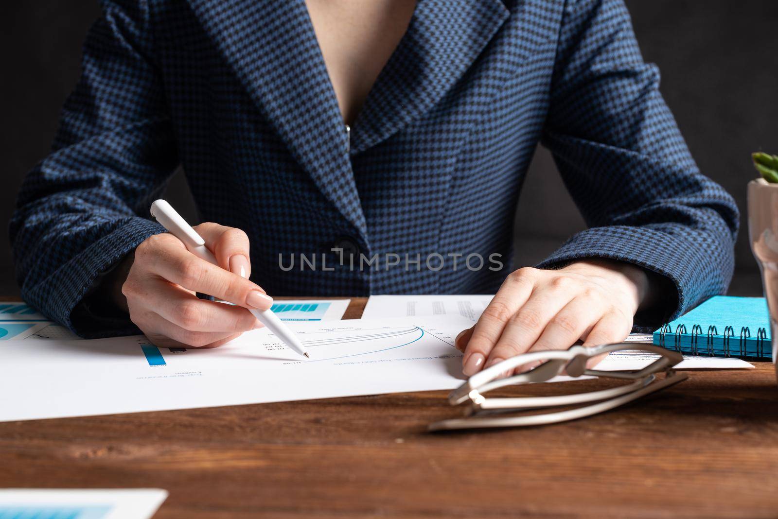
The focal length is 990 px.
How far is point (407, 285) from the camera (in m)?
0.965
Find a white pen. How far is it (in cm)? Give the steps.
Position in the image: (208, 256)
Edge pixels: (154, 200), (308, 357)
Span in pixels = √((308 - 154)² + (357 - 200)²) = 220 px
Real span ≈ 14.7 cm
Depth = focal length × real span / span in pixels = 990 × 14.7 / 220 = 66.2 cm
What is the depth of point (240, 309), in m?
0.642
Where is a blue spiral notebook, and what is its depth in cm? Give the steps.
Position in the image: (720, 329)
Edge pixels: (653, 334), (769, 325)
Span in pixels = √((769 - 653)² + (334 - 325)²) = 116 px
Real span ≈ 7.4 cm
Depth = focal length × real span / span in pixels = 990 × 7.4 / 116 = 63.2 cm
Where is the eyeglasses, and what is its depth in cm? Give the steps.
Position in the image: (550, 371)
Edge pixels: (429, 426), (680, 359)
Span in pixels = √((680 - 429)² + (426 - 359)²) = 260 px
Real span ≈ 13.9 cm
Depth = focal length × real span / span in pixels = 990 × 13.9 / 260 = 52.9 cm
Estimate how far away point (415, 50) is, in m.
0.893
